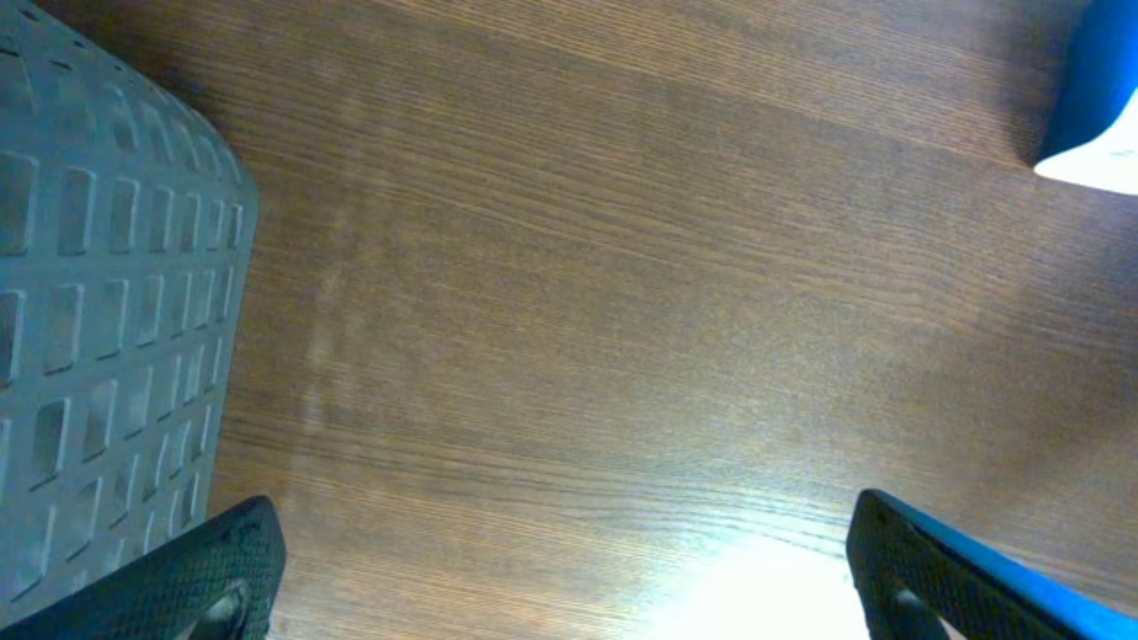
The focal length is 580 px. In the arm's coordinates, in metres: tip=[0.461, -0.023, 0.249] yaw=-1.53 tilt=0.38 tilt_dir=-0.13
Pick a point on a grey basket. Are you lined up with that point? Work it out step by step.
Grey basket: pixel (89, 356)
Spot straight below the gripper: (539, 339)
Error right in the image ~ -0.157 m
Error up in the image ~ 0.010 m, after correcting for the viewing angle (in raw pixels, the point is below the landing spot)
Image right, in the arm's axes = (cos(yaw), sin(yaw)) = (cos(-1.53), sin(-1.53)) = (0.041, -0.999)
Image up, in the arm's axes = (-sin(yaw), cos(yaw)) = (0.999, 0.041)
Move = error right * image right + error up * image up = -0.157 * (0.041, -0.999) + 0.010 * (0.999, 0.041) = (0.004, 0.157) m
Target = tip + move = (0.461, -0.023) + (0.004, 0.157) = (0.465, 0.134) m
Length of the move = sqrt(0.004**2 + 0.157**2) = 0.157 m
Lined up (within 0.02 m)? 0.157 >= 0.02, so no
